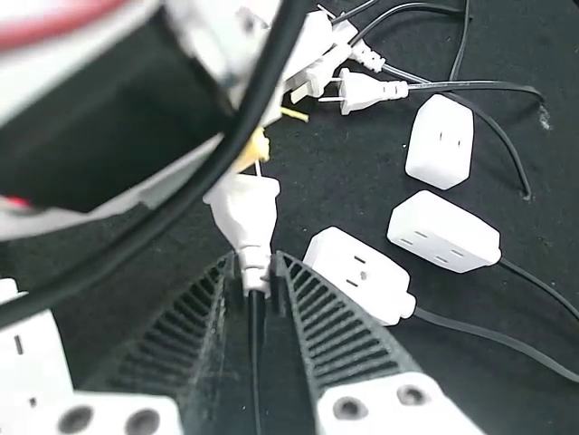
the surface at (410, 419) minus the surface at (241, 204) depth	-0.056 m.
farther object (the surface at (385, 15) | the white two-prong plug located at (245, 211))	The surface at (385, 15).
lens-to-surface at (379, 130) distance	0.239 m.
